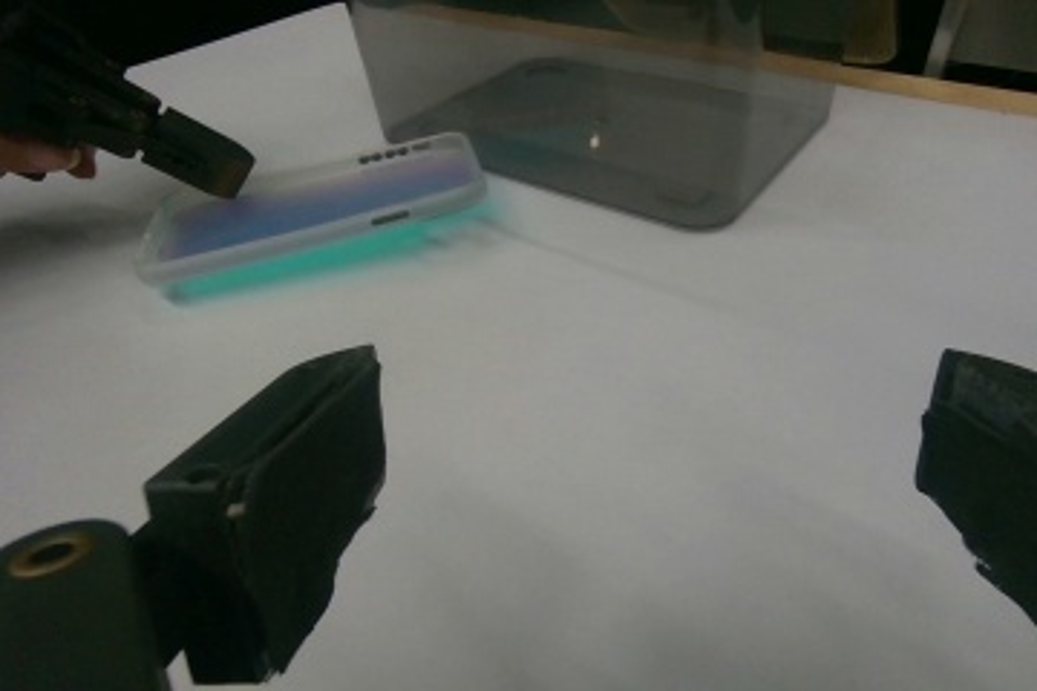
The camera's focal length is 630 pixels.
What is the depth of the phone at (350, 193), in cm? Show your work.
Actual size ≈ 15.0 cm
Edge pixels: (143, 245), (476, 162)
Apparent size = sqrt((476 - 143)^2 + (245 - 162)^2) = 343 px
Distance from the camera = focal length * actual size / apparent size = 630 * 15.0 / 343 = 27.6 cm
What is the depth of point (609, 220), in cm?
29.5
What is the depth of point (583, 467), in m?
0.192
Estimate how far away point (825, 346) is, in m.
0.225
